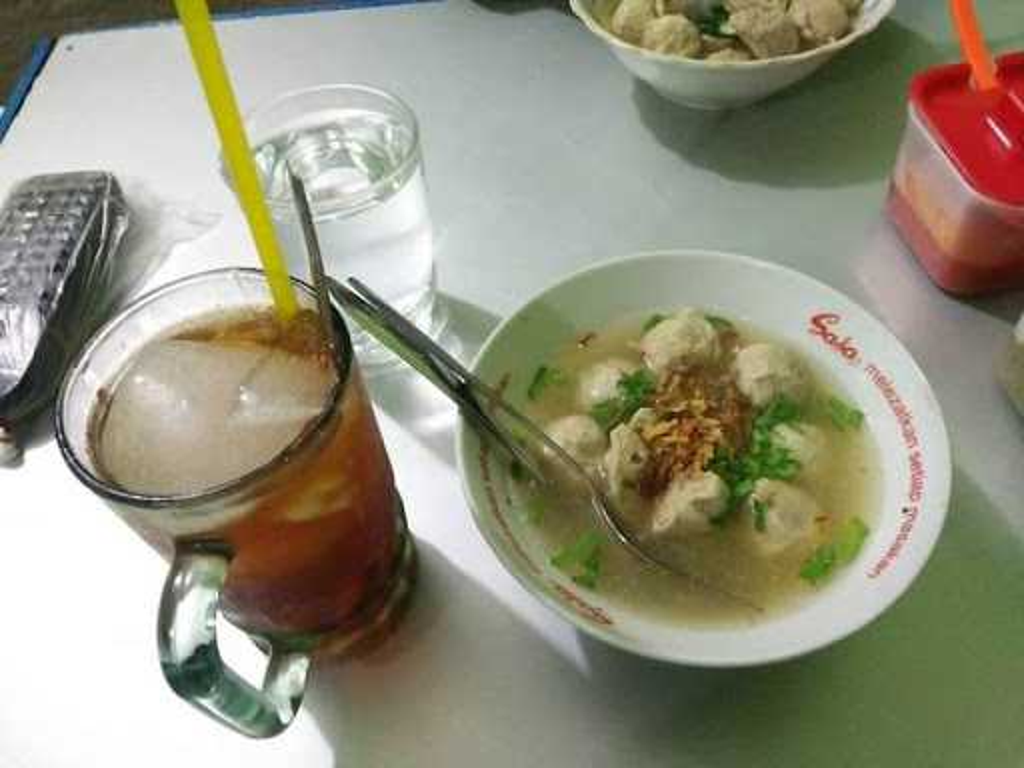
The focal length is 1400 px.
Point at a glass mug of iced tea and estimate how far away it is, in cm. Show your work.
Position in the image: (241, 483)
Edges: (173, 283), (301, 699)
Apparent span = sqrt((301 - 173)**2 + (699 - 283)**2) = 435 px
Actual span ~ 13.1 cm
Depth = focal length * actual span / apparent span = 1400 * 13.1 / 435 = 42.2 cm
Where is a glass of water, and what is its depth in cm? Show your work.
Position in the image: (353, 195)
Edges: (303, 91), (433, 337)
Apparent span = sqrt((433 - 303)**2 + (337 - 91)**2) = 278 px
Actual span ~ 11.4 cm
Depth = focal length * actual span / apparent span = 1400 * 11.4 / 278 = 57.4 cm
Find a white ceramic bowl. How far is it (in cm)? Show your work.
Position in the image: (811, 339)
Edges: (475, 367), (947, 503)
Apparent span = sqrt((947 - 475)**2 + (503 - 367)**2) = 491 px
Actual span ~ 17.2 cm
Depth = focal length * actual span / apparent span = 1400 * 17.2 / 491 = 49.0 cm
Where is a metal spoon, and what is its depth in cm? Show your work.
Position in the image: (501, 423)
Edges: (329, 279), (757, 611)
Apparent span = sqrt((757 - 329)**2 + (611 - 279)**2) = 542 px
Actual span ~ 18.8 cm
Depth = focal length * actual span / apparent span = 1400 * 18.8 / 542 = 48.6 cm
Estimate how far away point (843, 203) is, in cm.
63.0
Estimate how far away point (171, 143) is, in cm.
69.7
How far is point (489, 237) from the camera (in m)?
0.632
